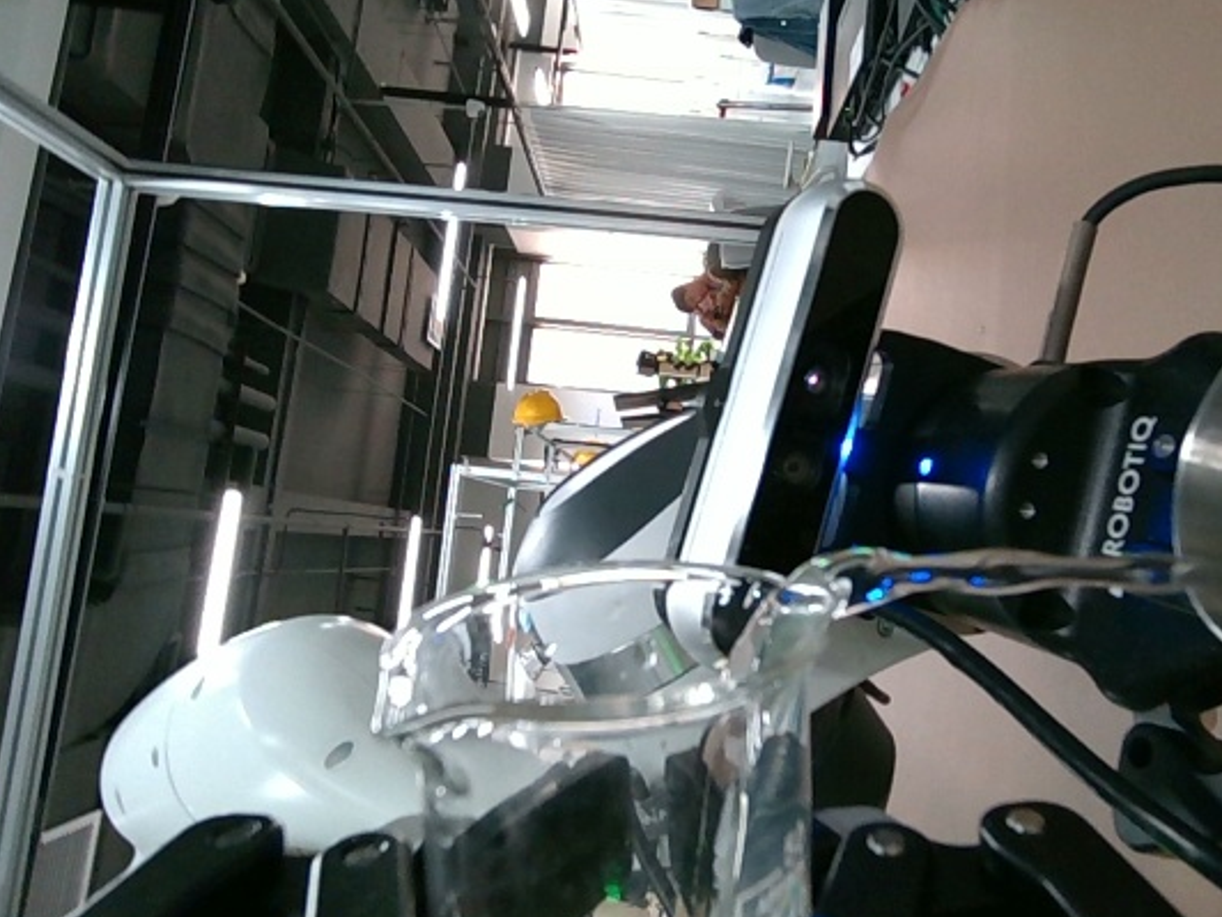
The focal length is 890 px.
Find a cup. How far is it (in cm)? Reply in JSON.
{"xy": [614, 833], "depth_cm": 10.5}
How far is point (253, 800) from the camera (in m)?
0.426
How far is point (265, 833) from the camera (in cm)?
10.1
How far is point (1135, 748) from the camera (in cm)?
18.0
